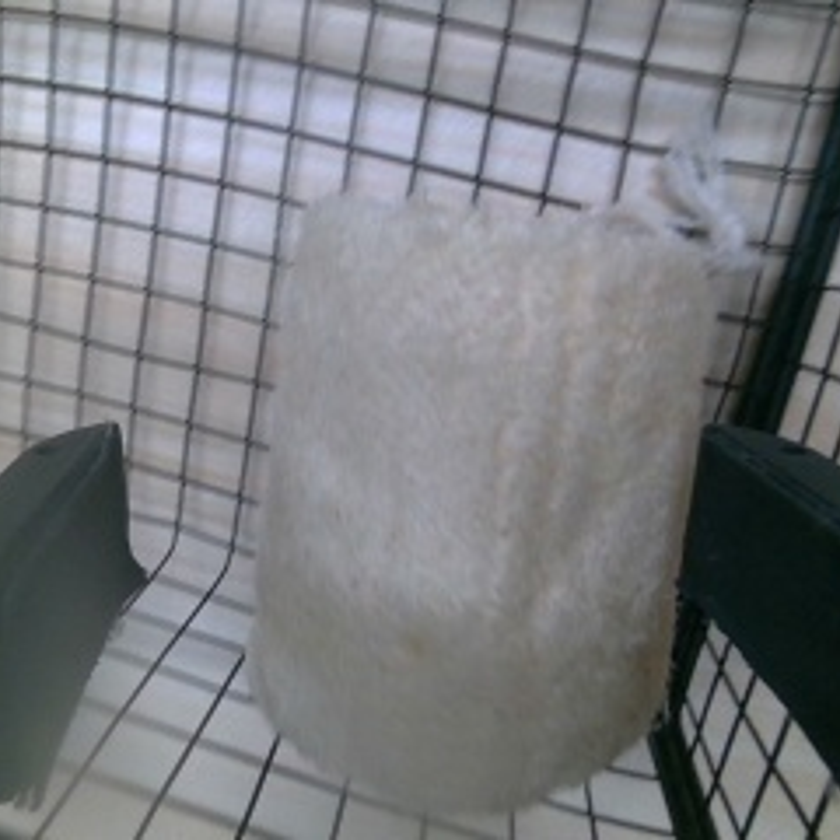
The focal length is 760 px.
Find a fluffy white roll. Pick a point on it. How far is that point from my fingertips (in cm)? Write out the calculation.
Where the fingertips would meet: pixel (398, 463), depth ~ 11.2 cm
Fluffy white roll: pixel (484, 509), depth ~ 9.3 cm
Forward = object depth - fingertip depth = 9.3 - 11.2 = -1.9 cm
Right of the fingertips ~ 0.9 cm
Down from the fingertips ~ 0.4 cm
Distance = sqrt(forward**2 + right**2 + down**2) = sqrt((-1.9)**2 + 0.9**2 + 0.4**2) = 2.1 cm
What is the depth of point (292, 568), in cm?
10.5
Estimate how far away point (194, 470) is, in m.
0.169
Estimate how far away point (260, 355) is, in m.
0.160
